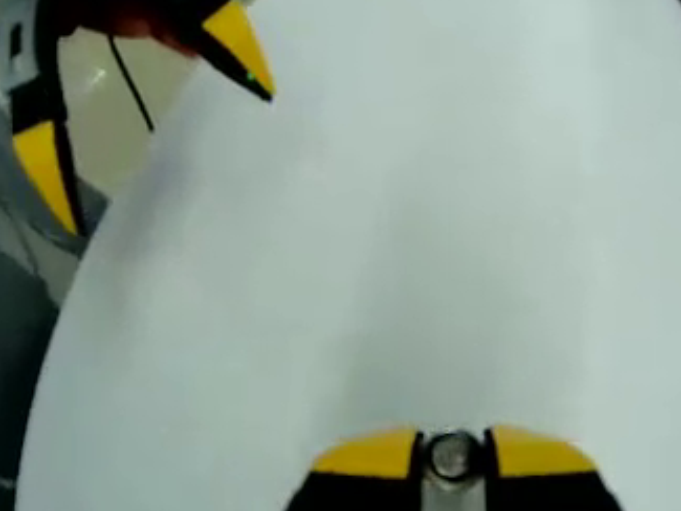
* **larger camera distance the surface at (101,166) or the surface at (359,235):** surface at (101,166)
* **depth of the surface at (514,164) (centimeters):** 20
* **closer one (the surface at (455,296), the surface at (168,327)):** surface at (455,296)
